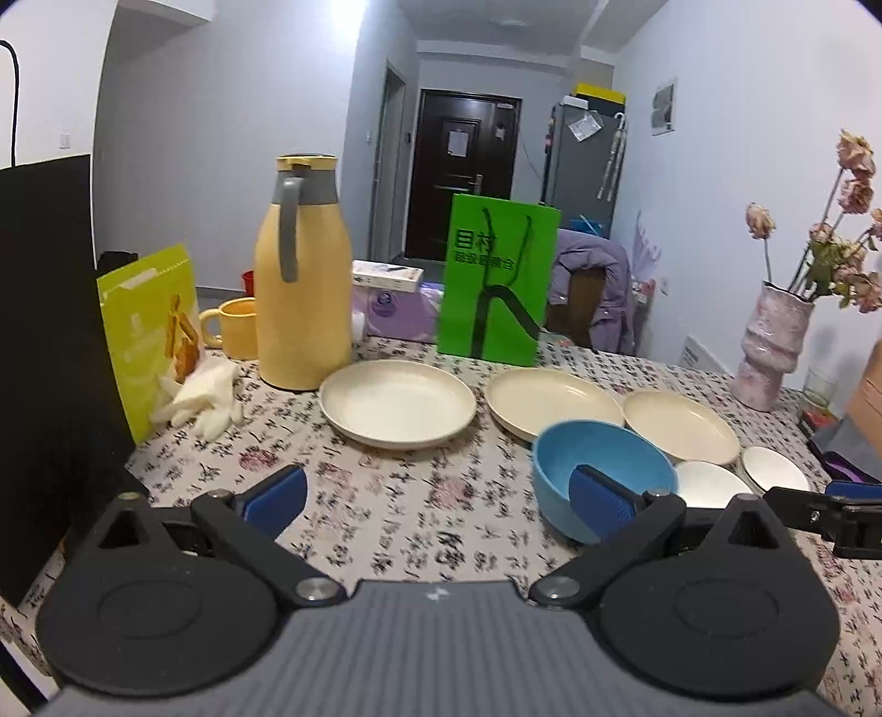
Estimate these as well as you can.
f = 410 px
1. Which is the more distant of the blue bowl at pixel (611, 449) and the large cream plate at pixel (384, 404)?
the large cream plate
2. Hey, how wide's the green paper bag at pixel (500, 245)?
about 168 millimeters
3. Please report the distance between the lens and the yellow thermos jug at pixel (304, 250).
about 466 millimeters
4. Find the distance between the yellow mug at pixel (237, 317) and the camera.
about 576 millimeters
